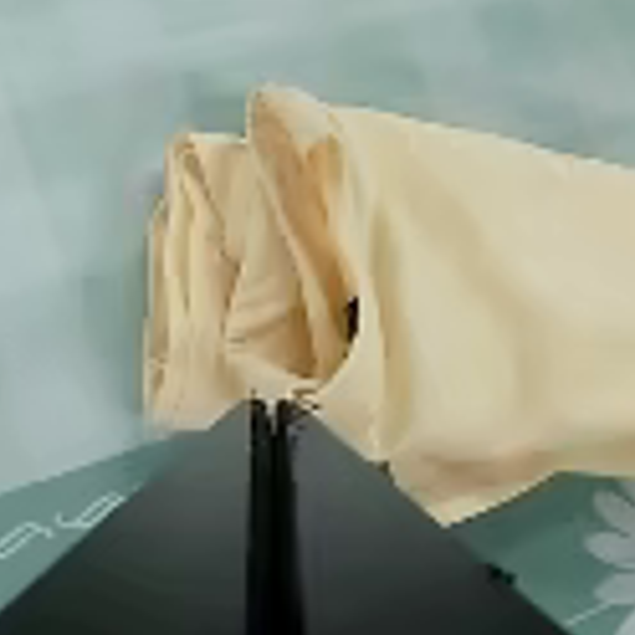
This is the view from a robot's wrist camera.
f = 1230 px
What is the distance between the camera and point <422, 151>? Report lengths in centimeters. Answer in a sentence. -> It's roughly 52.3 cm from the lens.
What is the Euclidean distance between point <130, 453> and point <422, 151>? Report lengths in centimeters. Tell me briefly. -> Close to 17.6 cm.
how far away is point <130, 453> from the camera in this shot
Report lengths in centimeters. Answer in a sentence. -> It's about 50.0 cm away.
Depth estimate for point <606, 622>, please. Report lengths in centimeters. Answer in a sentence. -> The camera is 55.1 cm from point <606, 622>.
